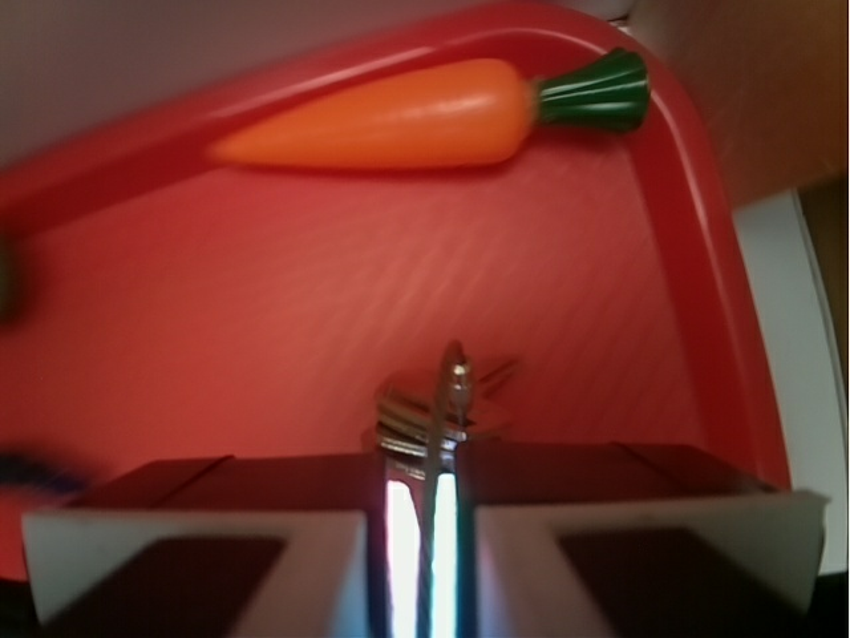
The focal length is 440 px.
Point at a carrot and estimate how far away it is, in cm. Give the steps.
Location: (461, 113)
Edge pixels: (243, 129), (647, 99)
Size in pixels = √((647 - 243)² + (129 - 99)²) = 405 px
True size ≈ 11.0 cm
Depth = focal length × true size / size in pixels = 440 × 11.0 / 405 = 12.0 cm
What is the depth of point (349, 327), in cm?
14.0
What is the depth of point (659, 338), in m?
0.138
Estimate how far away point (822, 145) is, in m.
0.087
